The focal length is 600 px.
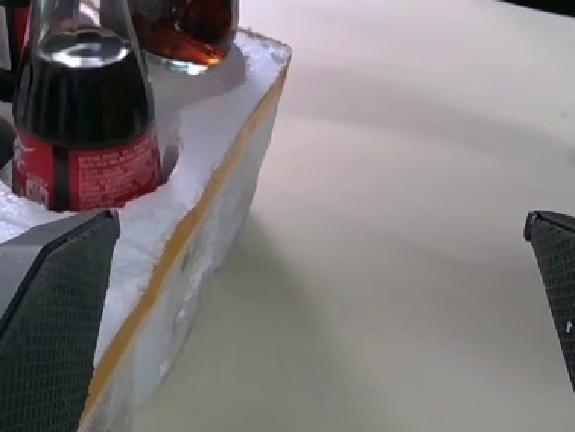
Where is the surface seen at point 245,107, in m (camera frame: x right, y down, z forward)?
(-0.018, -0.046, 0.251)

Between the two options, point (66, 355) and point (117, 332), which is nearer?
point (66, 355)

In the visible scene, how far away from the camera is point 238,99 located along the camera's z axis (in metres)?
0.255

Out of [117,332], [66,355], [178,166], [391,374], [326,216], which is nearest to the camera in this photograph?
[66,355]

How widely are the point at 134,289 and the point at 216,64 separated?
0.467 feet

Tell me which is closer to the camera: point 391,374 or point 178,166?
point 178,166

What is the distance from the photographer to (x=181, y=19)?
26.3 centimetres

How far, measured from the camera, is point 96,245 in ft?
0.308

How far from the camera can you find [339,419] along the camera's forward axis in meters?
0.262

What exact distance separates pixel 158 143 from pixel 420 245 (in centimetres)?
18.3

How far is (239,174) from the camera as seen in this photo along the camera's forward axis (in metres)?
0.269

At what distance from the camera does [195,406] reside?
0.836ft

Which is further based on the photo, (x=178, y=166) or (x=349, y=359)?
(x=349, y=359)

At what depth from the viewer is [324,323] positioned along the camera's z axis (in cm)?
29.9

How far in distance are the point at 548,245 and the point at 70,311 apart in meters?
0.075

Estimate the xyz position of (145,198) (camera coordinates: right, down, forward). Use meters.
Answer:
(-0.048, -0.006, 0.199)

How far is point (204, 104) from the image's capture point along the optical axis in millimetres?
251

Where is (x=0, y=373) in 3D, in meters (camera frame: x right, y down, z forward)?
(-0.030, 0.016, 0.062)

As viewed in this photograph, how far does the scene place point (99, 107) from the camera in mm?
198

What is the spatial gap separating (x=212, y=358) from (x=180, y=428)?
0.036m

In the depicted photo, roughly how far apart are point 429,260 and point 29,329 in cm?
29.6

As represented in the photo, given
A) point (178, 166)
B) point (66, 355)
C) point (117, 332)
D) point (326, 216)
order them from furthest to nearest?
point (326, 216), point (178, 166), point (117, 332), point (66, 355)

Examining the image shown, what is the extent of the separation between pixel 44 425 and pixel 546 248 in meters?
0.080
